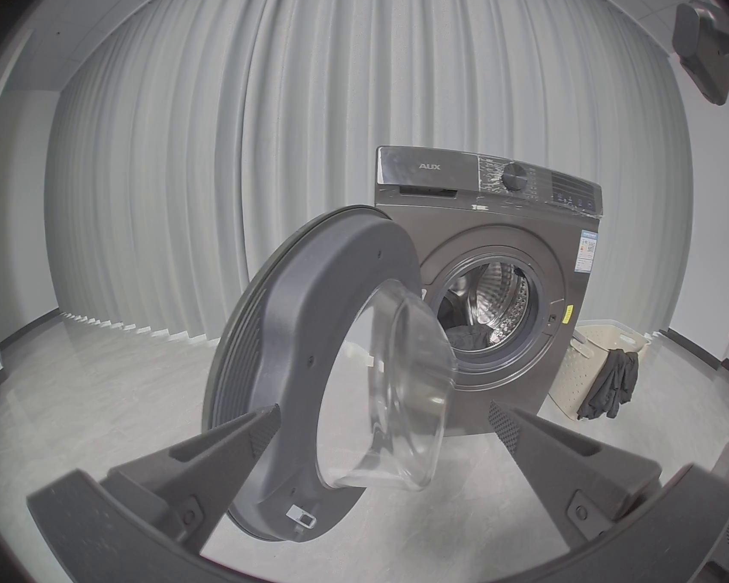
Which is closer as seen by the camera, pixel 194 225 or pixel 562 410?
pixel 562 410

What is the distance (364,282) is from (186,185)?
4.222 feet

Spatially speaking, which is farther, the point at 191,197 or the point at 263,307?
the point at 191,197

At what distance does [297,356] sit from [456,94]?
1189mm

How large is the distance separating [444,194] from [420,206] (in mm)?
58

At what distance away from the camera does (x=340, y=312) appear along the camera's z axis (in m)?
0.180

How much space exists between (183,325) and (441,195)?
1.635 meters

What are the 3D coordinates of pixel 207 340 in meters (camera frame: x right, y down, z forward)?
(-0.985, 0.304, 1.227)

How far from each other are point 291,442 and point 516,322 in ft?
2.272

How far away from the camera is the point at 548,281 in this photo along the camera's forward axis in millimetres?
467

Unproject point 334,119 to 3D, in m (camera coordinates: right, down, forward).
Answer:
(-0.142, -0.756, 0.837)

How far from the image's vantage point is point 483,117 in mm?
795

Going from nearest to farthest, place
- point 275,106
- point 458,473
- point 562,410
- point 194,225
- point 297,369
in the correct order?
point 297,369, point 458,473, point 562,410, point 275,106, point 194,225

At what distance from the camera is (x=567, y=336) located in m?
0.496

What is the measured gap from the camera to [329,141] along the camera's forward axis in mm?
867

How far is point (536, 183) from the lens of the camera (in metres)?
0.390

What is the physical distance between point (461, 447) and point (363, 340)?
70.5cm

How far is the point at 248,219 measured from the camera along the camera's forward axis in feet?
3.186

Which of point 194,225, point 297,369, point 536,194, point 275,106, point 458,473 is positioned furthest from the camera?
point 194,225

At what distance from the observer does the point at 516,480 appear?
458 millimetres

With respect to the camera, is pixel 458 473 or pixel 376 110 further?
pixel 376 110

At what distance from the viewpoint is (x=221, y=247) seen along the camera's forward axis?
1.016m

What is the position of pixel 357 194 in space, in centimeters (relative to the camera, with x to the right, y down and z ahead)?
(-3.4, -43.3, 95.3)
